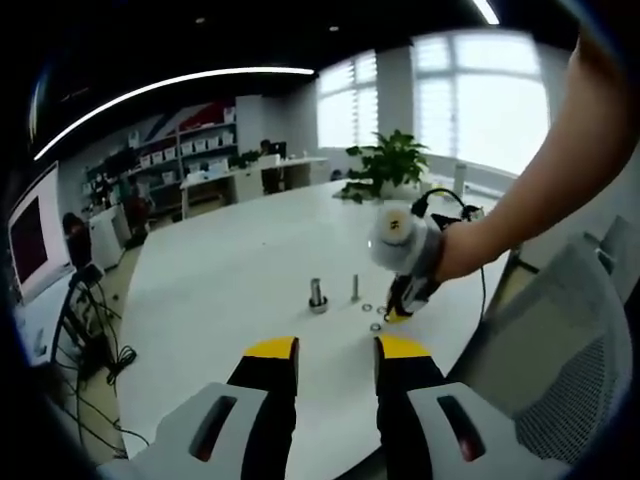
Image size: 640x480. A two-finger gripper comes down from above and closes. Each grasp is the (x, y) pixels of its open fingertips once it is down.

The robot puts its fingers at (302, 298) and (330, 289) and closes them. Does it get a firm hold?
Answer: Yes

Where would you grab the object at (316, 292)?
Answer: [[301, 296], [331, 292]]

